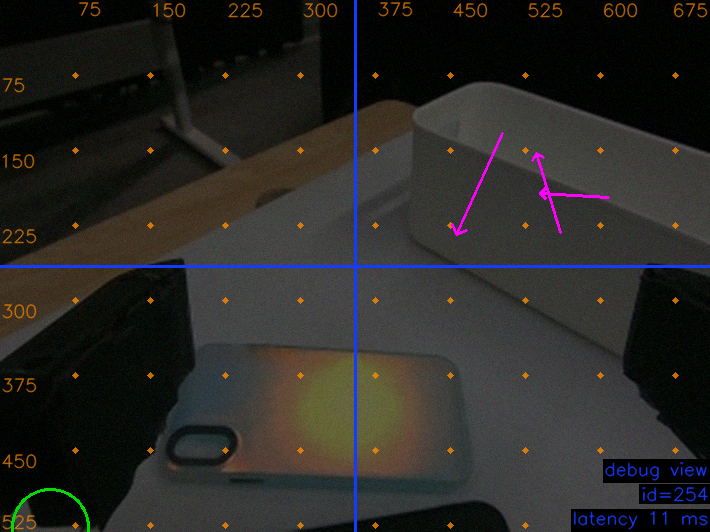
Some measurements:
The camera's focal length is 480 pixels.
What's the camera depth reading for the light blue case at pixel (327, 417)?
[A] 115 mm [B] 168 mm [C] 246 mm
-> C
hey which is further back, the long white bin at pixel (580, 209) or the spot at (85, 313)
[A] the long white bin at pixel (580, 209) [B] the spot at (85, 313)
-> A
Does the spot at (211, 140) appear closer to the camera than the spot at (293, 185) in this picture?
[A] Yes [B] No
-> B
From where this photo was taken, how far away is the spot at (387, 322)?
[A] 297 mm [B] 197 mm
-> A
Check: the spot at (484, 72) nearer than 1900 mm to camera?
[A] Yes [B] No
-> A
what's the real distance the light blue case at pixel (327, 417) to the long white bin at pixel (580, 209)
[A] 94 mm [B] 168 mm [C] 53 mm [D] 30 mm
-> B
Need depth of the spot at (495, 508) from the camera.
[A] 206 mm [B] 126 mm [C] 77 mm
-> A
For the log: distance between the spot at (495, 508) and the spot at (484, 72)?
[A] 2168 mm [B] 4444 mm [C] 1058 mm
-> C
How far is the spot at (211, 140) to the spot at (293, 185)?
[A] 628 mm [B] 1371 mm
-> B
